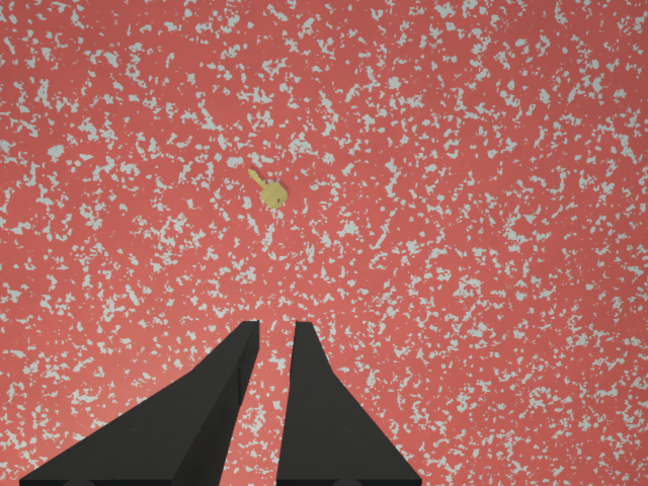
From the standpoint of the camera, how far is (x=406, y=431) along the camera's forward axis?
0.42 m

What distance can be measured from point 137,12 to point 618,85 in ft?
1.55

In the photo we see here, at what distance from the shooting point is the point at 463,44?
1.186 feet

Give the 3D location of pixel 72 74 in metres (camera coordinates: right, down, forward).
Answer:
(-0.234, -0.157, 0.347)

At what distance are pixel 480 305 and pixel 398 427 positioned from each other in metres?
0.17

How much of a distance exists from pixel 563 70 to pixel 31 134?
519 millimetres

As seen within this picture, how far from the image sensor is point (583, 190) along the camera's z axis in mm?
390

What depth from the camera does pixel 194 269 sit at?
381 millimetres

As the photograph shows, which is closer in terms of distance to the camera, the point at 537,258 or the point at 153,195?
the point at 153,195

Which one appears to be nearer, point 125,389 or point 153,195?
point 153,195

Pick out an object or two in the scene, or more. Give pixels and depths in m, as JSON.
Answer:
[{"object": "key", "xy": [270, 191], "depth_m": 0.370}]

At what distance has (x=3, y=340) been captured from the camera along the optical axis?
38.1cm

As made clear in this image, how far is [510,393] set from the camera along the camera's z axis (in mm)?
421

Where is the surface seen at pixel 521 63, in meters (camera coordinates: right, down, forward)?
(0.195, -0.177, 0.367)

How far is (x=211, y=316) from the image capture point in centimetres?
38.9

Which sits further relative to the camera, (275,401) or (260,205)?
(275,401)

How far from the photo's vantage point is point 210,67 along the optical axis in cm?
35.2

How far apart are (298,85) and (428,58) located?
0.425 ft
